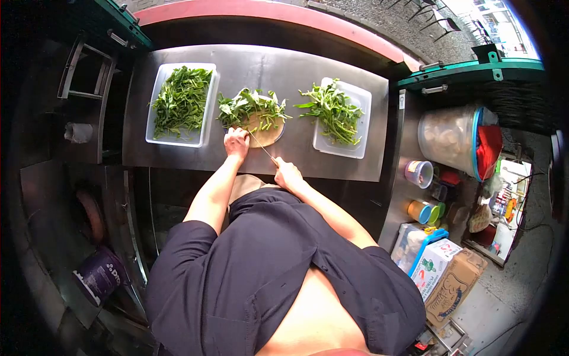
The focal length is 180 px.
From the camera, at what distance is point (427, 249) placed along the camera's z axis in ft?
2.330

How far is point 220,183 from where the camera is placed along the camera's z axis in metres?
0.464

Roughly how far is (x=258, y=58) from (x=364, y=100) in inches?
21.41

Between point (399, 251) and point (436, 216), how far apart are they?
438mm

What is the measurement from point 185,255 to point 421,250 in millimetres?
1073

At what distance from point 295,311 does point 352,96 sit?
86.6cm

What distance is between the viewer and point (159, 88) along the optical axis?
0.581m

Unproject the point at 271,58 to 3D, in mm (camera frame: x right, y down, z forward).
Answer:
(-66, -513, 668)

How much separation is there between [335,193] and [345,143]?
0.941 m

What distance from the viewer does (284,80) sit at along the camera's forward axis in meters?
0.705

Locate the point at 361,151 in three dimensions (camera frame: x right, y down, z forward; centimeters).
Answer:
(37.2, -12.8, 84.1)

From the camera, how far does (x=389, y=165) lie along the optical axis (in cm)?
94.0

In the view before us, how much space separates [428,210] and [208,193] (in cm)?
118.0

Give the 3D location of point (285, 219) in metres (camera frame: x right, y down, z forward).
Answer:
(-0.001, 0.087, 0.366)

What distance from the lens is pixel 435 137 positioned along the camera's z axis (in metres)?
0.728

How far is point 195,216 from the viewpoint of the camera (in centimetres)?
35.7

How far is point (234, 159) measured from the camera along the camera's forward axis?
0.606 meters

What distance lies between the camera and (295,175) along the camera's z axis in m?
0.622
